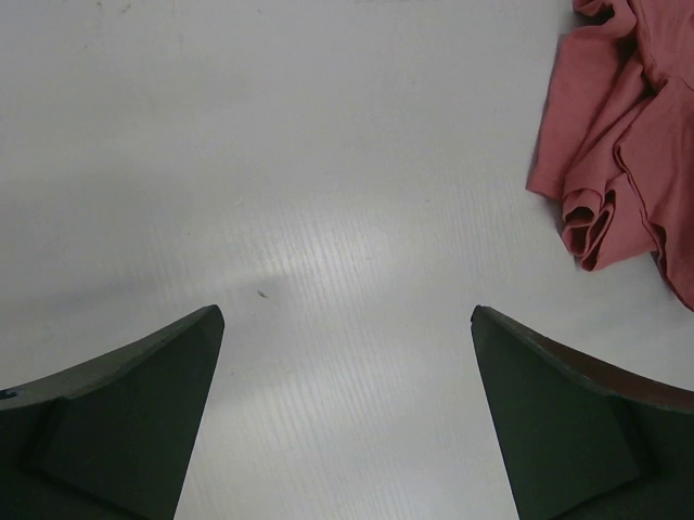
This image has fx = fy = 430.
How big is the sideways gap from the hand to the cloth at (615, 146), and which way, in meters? About 0.22 meters to the right.
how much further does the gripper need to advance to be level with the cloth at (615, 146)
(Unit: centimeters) That'd be 22 centimeters.
